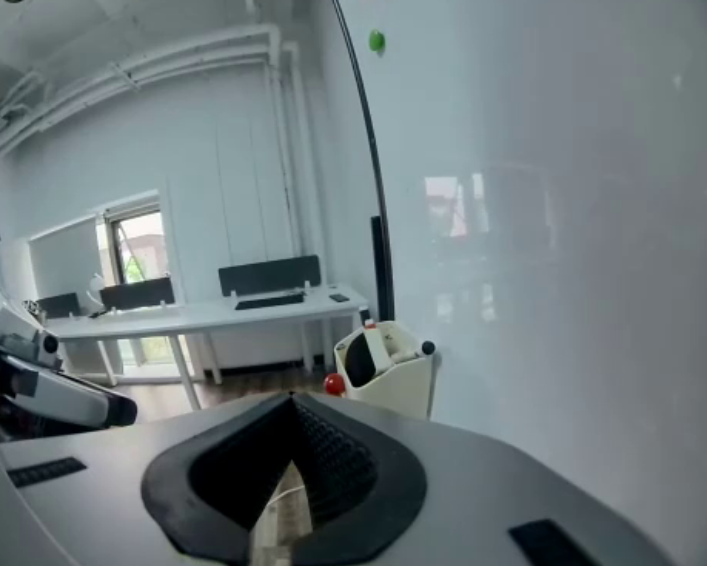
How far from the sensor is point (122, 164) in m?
1.278

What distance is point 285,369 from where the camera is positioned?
6.516 ft

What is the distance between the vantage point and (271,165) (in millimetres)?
1684

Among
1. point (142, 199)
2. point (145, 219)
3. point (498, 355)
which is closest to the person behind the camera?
point (498, 355)

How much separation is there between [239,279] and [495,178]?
5.902 ft

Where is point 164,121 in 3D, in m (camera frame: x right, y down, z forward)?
(-1.576, -1.451, 1.329)

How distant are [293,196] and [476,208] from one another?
1799 mm

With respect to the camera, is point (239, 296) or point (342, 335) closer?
point (239, 296)

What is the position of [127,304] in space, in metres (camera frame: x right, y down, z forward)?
(-1.927, 0.208, 1.408)

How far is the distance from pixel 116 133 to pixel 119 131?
0.124ft

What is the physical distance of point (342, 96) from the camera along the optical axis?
1.366 m

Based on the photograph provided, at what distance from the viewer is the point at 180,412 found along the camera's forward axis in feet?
4.306

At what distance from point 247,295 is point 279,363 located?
71.0cm

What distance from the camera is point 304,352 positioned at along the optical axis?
1973 millimetres

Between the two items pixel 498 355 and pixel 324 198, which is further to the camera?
pixel 324 198

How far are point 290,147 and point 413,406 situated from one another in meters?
1.989

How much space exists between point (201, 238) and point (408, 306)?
1885 mm

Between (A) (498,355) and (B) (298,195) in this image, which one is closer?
(A) (498,355)

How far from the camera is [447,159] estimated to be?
0.195 meters

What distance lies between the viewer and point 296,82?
157.7 centimetres

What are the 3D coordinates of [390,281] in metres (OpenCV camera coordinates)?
(0.057, -0.002, 0.366)

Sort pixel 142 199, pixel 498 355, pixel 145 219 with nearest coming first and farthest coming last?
pixel 498 355 < pixel 142 199 < pixel 145 219

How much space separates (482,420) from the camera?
194 millimetres
